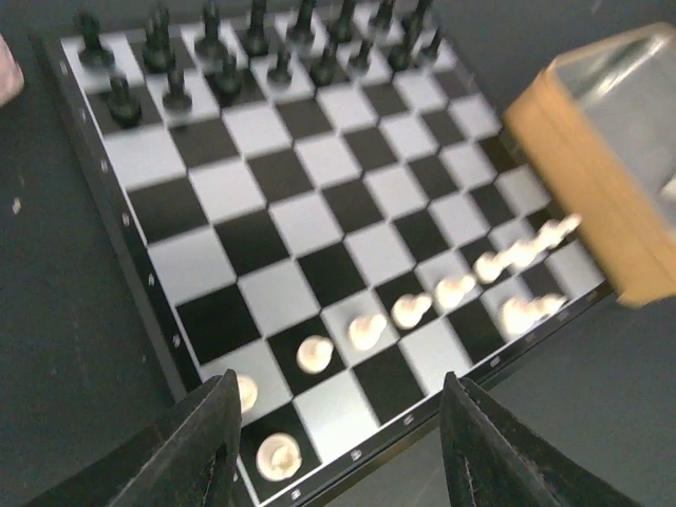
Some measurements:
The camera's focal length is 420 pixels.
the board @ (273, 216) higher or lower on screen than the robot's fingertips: higher
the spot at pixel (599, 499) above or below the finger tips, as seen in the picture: below
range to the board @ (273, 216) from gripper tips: 14 cm
